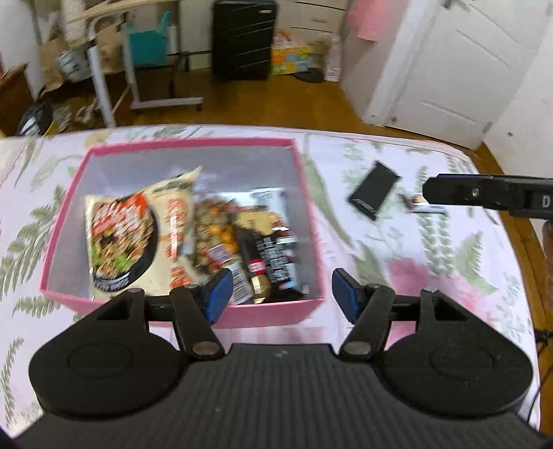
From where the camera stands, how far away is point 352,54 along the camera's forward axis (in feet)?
4.369

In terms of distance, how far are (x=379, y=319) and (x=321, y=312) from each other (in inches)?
9.75

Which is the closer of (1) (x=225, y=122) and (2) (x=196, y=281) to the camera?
(2) (x=196, y=281)

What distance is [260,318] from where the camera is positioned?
242 mm

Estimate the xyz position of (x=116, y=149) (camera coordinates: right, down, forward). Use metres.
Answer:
(-0.214, -0.085, 0.284)

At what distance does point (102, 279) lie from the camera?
0.235 metres

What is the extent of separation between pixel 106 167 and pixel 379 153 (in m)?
0.493

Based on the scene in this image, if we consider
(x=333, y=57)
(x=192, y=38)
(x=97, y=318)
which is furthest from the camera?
(x=333, y=57)

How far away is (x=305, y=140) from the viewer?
1.593 ft

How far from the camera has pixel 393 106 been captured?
1.232 meters

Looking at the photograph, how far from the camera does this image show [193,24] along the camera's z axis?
1.164 metres

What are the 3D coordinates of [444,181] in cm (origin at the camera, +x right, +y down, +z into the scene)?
(10.1, -2.0, 13.4)

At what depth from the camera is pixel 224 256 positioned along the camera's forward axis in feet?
0.884

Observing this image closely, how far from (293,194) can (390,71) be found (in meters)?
1.137

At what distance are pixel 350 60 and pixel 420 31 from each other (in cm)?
57.3

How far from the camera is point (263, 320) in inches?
9.96

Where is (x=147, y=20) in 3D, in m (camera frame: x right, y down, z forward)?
(-0.822, -1.202, 1.103)

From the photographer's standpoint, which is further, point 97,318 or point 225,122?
point 225,122

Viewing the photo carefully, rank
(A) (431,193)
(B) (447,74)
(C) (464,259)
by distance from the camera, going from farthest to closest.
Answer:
1. (B) (447,74)
2. (C) (464,259)
3. (A) (431,193)

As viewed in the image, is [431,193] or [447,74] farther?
[447,74]

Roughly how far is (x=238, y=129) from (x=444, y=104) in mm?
1341

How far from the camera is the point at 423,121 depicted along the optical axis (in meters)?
1.304

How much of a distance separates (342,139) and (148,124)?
39.24 inches
